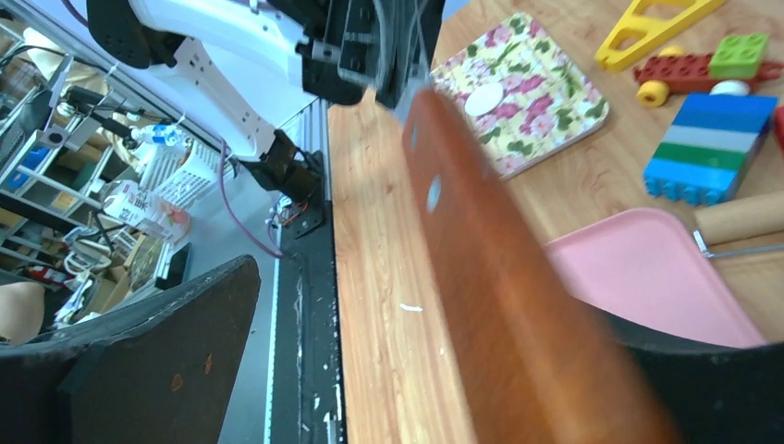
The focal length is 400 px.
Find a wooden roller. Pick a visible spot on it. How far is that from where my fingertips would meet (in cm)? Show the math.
Where the fingertips would meet: at (372, 268), depth ≈ 14.9 cm
Wooden roller: at (747, 217), depth ≈ 30.2 cm
Forward = object depth − fingertip depth = 30.2 − 14.9 = 15.3 cm
Right of the fingertips ≈ 28.2 cm
Down from the fingertips ≈ -2.0 cm
Total distance = √(forward² + right² + down²) = √(15.3² + 28.2² + (-2.0)²) = 32.1 cm
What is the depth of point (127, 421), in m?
0.073
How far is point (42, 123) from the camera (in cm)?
70.5
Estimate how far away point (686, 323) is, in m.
0.312
